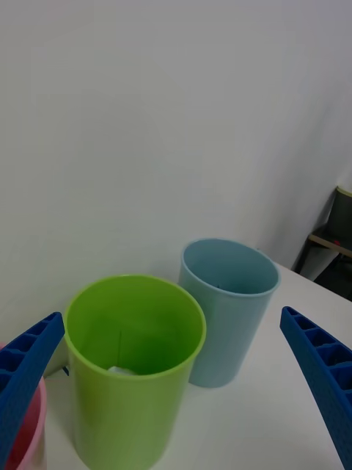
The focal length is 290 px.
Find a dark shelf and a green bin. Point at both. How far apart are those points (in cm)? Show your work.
Dark shelf: at (337, 235), depth ≈ 148.8 cm
Green bin: at (135, 382), depth ≈ 27.5 cm
Offset in the image plane ≈ 89.6 cm
Depth offset = 148.8 − 27.5 = 121.3 cm
Straight-line distance = √(offset in the image plane² + depth offset²) = √(89.6² + 121.3²) = 150.8 cm
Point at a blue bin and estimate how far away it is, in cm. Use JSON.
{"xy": [226, 315], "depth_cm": 42.8}
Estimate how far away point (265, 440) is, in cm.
45.4
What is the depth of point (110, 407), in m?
0.303
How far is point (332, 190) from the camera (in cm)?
142.0
